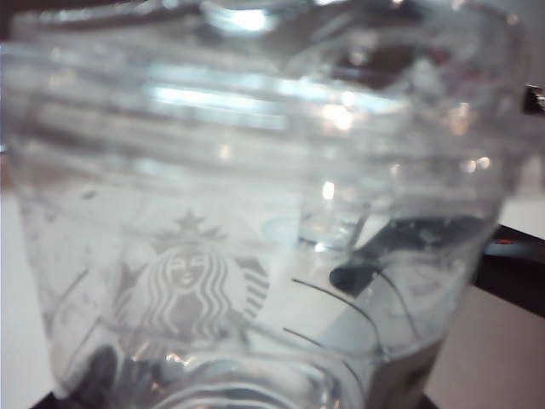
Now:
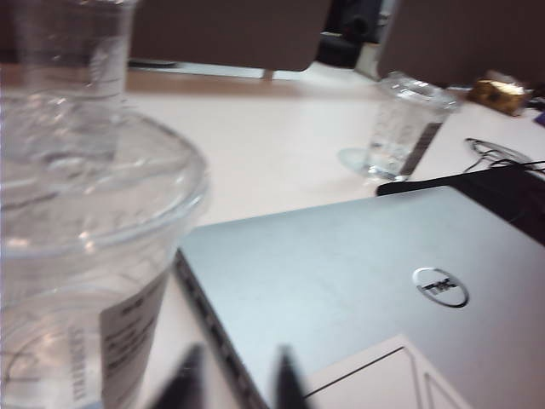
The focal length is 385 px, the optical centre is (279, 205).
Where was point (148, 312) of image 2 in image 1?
moved
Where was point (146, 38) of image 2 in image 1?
out of view
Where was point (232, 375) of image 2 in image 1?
out of view
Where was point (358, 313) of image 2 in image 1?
out of view
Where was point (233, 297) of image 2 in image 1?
out of view
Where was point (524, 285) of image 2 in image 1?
out of view
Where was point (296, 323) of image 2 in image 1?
out of view
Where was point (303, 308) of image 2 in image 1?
out of view
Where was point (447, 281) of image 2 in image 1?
out of view
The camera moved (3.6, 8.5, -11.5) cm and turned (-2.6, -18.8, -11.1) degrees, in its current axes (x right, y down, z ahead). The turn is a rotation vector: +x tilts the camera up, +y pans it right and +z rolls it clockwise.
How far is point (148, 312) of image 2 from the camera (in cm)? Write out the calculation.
In image 1: it moved, so can't triangulate
Estimated depth ≈ 13.6 cm
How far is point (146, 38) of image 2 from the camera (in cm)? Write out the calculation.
In image 1: out of view, so can't triangulate
Estimated depth ≈ 60.0 cm
